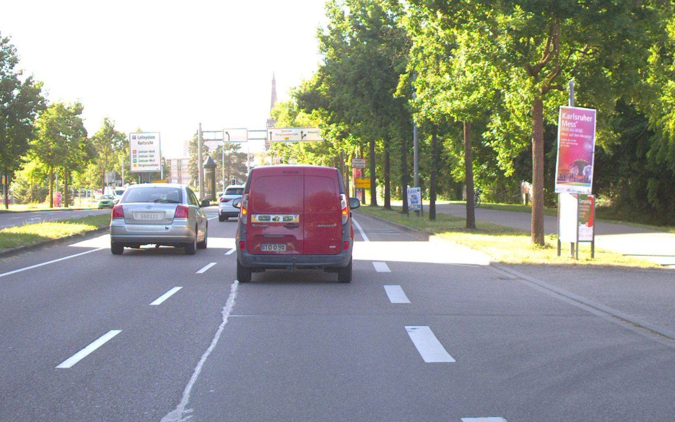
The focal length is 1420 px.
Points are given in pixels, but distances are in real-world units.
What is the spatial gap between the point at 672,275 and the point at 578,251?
6.12 meters

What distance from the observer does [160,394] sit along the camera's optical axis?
1025cm

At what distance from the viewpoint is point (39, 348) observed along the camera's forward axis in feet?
42.2

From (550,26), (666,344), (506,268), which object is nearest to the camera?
(666,344)

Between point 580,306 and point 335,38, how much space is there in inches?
2445

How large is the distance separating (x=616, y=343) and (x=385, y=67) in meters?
44.7

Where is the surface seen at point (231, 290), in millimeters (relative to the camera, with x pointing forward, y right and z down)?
(19729, -1476, 1097)

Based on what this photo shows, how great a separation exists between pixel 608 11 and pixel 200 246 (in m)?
9.13

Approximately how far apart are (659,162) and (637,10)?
72.1 ft

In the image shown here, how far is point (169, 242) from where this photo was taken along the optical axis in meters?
28.0

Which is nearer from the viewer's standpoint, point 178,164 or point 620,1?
point 620,1

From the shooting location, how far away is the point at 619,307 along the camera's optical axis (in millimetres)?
17512

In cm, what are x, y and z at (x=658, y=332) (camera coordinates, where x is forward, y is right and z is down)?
(1494, 336, 126)

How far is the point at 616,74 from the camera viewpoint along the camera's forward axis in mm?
30032

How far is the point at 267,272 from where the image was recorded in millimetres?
20875

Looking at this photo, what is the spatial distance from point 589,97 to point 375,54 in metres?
29.3

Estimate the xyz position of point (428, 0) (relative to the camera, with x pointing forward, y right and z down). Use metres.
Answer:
(28.51, 1.83, -4.20)

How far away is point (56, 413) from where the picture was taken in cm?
933

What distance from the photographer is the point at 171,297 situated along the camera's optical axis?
18.7 m

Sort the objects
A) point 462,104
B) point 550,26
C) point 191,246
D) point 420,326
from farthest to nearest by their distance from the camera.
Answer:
1. point 462,104
2. point 191,246
3. point 550,26
4. point 420,326

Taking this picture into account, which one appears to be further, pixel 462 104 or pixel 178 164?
pixel 178 164

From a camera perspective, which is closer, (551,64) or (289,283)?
(289,283)

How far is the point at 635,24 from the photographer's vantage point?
1022 inches
